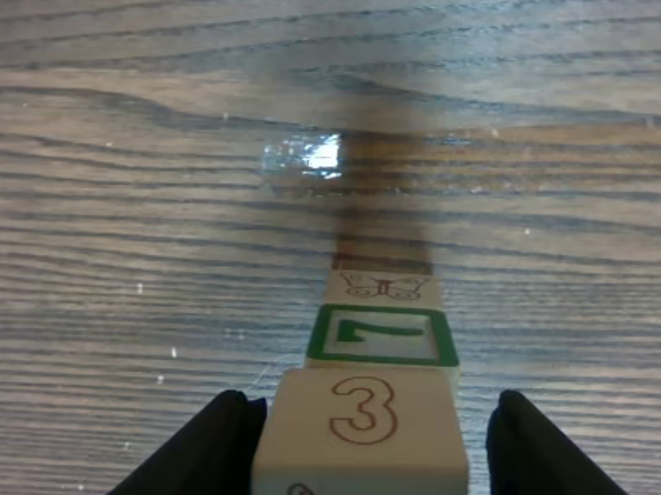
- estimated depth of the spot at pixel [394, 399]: 9 centimeters
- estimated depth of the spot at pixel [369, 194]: 15 centimeters
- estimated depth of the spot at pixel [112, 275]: 17 centimeters
